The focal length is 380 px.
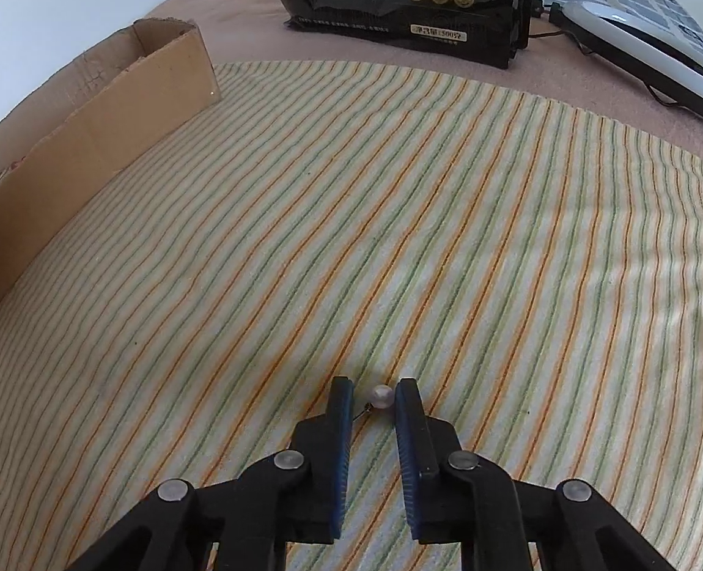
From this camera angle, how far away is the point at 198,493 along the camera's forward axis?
69 millimetres

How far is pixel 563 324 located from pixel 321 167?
134 millimetres

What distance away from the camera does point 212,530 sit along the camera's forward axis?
63 millimetres

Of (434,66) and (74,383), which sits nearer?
(74,383)

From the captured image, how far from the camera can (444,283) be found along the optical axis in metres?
0.141

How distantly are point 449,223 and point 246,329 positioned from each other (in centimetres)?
9.4

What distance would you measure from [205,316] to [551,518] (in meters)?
0.139

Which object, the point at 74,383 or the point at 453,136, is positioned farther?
the point at 453,136

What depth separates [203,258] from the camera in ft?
0.534

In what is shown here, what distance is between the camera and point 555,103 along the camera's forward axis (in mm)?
197

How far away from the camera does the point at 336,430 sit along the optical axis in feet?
0.299

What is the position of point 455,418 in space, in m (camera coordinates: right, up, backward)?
(0.034, -0.044, -0.115)

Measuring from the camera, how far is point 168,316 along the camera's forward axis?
0.149 m

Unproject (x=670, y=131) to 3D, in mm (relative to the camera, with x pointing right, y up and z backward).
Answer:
(235, 116, -185)

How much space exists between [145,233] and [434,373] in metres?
0.159

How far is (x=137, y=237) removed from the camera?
17.7 cm

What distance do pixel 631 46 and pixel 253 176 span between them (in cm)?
31.5

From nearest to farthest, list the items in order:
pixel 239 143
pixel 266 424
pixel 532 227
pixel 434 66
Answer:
1. pixel 266 424
2. pixel 532 227
3. pixel 239 143
4. pixel 434 66

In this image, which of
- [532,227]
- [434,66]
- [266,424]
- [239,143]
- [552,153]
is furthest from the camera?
[434,66]

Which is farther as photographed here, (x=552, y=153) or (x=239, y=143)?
(x=239, y=143)

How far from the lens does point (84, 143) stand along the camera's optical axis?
17.7 cm

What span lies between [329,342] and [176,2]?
2.254ft

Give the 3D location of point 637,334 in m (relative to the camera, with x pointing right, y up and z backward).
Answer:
(0.114, -0.019, -0.118)
